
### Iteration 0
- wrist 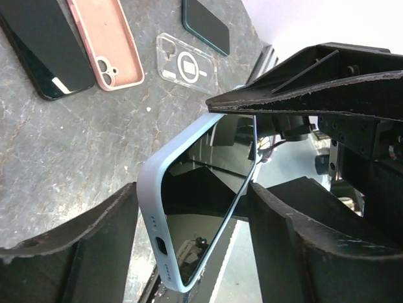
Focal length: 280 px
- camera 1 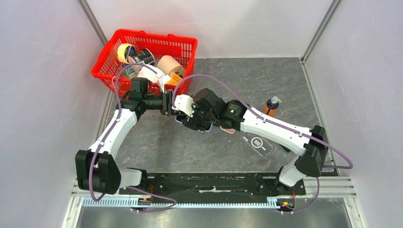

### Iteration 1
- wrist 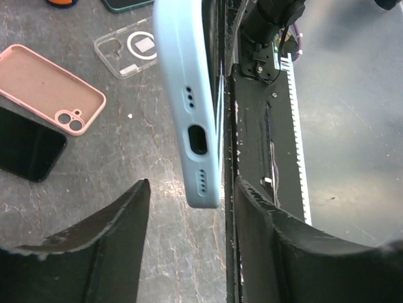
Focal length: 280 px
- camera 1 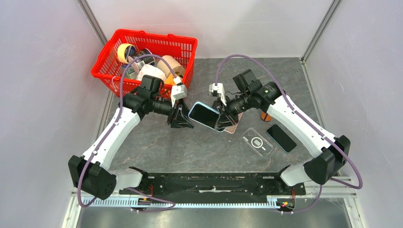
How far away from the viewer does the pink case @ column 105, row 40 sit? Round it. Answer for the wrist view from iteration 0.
37 centimetres
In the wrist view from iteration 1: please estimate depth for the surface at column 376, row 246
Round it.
48 centimetres
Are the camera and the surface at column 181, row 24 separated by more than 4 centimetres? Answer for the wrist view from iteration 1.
yes
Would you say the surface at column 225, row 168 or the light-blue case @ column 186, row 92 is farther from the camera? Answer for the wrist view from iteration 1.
the surface at column 225, row 168
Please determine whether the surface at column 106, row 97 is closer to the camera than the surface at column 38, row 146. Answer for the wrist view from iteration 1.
no
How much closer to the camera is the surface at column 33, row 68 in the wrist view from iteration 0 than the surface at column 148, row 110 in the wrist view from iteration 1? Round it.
14 centimetres
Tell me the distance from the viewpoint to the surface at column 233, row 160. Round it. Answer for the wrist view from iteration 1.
45 centimetres
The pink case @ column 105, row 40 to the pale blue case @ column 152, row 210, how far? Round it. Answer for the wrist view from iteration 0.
32 centimetres
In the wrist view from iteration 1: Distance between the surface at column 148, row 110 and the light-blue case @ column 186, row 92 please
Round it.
37 centimetres
